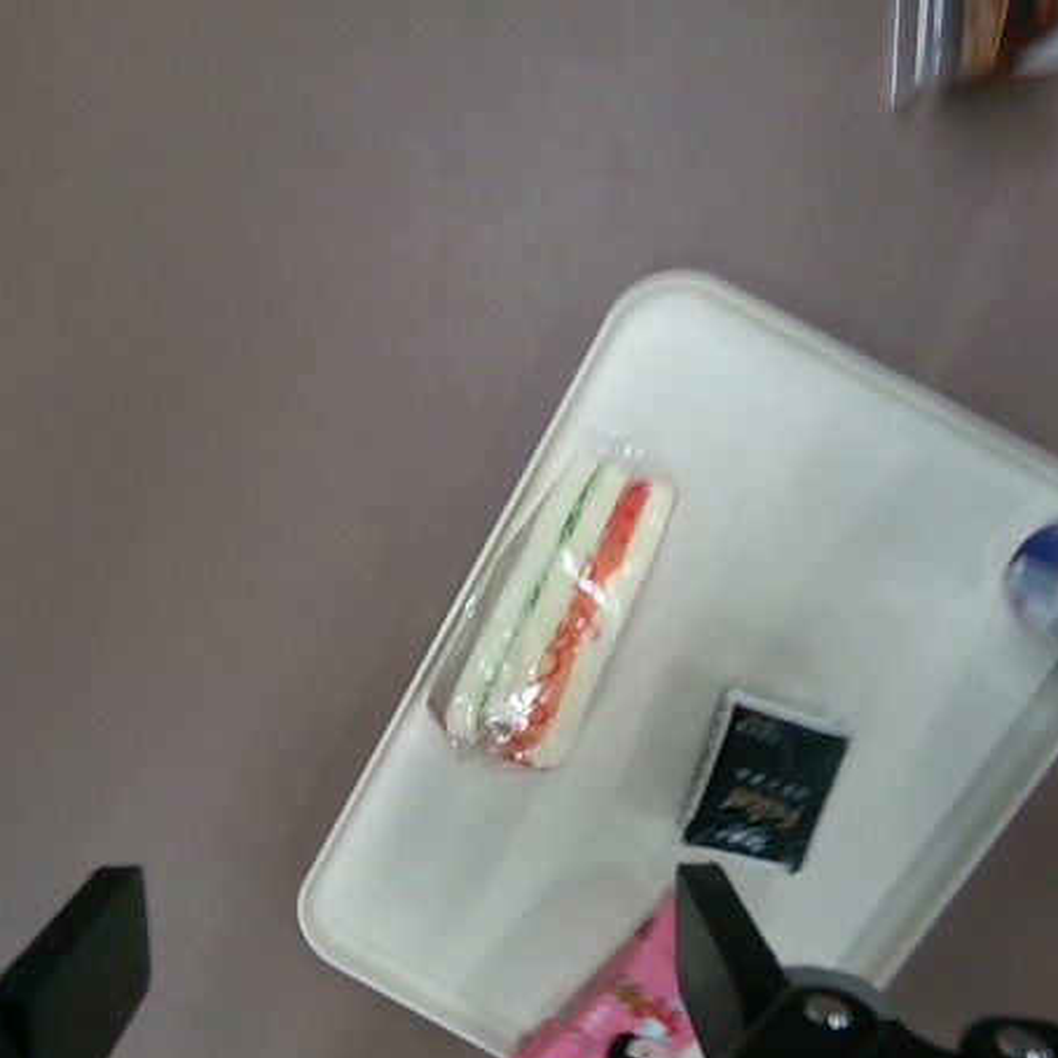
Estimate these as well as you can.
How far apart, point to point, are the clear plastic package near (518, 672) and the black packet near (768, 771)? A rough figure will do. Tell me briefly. 14 cm or so.
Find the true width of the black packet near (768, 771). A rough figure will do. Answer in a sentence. I'd estimate 5 cm.
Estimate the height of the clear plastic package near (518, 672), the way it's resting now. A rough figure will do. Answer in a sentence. It stands 11 cm high.
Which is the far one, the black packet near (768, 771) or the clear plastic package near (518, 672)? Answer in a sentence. The black packet sits farther back.
